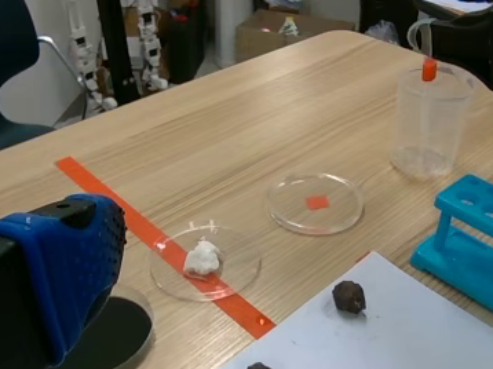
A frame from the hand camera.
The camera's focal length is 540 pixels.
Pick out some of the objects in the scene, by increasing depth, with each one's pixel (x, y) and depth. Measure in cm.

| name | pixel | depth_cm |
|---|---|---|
| dark brown rock | [349, 296] | 40.7 |
| white crumpled lump | [204, 259] | 44.2 |
| clear petri dish | [240, 256] | 46.2 |
| red plastic object | [430, 66] | 46.6 |
| clear plastic beaker | [433, 101] | 50.0 |
| clear petri dish | [314, 204] | 52.2 |
| red plastic object | [313, 203] | 52.4 |
| cardboard box | [258, 35] | 229.2 |

